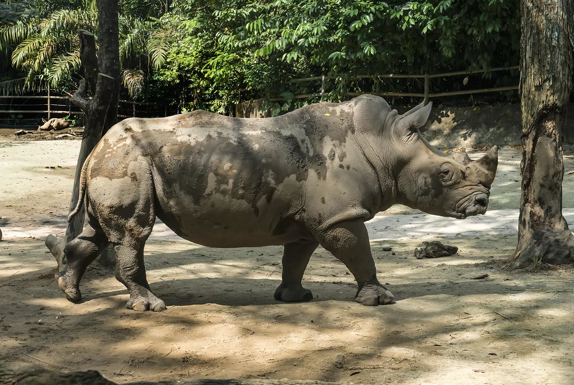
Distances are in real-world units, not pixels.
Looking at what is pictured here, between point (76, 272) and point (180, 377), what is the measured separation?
2.31m

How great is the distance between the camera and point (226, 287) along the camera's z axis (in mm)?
6804

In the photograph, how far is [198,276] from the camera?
7301 mm

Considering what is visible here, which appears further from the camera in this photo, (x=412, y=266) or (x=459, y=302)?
(x=412, y=266)

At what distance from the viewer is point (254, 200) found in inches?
224

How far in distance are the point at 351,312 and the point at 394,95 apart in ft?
50.0

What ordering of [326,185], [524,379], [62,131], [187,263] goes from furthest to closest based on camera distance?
[62,131] → [187,263] → [326,185] → [524,379]

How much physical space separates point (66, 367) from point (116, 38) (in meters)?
4.30

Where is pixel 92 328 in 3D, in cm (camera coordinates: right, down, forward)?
(-159, 112, 528)

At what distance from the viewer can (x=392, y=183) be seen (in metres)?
6.10

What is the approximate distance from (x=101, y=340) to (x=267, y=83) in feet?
55.7

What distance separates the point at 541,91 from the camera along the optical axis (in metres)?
7.37

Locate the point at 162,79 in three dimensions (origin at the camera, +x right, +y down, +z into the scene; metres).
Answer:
(-4.96, -4.49, 25.62)

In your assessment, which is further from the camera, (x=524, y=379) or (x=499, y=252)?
(x=499, y=252)

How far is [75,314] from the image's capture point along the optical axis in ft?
18.7

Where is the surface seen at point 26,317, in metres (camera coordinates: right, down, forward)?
(-2.26, 1.08, 5.59)

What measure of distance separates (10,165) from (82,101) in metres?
10.4

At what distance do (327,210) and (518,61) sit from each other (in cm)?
1466

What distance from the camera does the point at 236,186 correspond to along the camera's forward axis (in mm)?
5653

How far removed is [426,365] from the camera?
433 cm

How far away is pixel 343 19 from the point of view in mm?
17771

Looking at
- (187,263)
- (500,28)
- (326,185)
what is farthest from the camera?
(500,28)

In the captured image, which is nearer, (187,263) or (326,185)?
(326,185)
